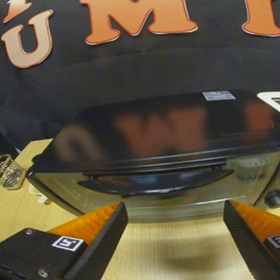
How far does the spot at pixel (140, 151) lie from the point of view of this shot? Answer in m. 0.212 m
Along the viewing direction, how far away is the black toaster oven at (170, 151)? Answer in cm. 19.9 cm
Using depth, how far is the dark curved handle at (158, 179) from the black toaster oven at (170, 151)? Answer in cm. 4.0 cm
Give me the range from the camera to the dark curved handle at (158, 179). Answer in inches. 7.1 in
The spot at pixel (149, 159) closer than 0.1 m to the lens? no
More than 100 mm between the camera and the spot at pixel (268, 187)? yes
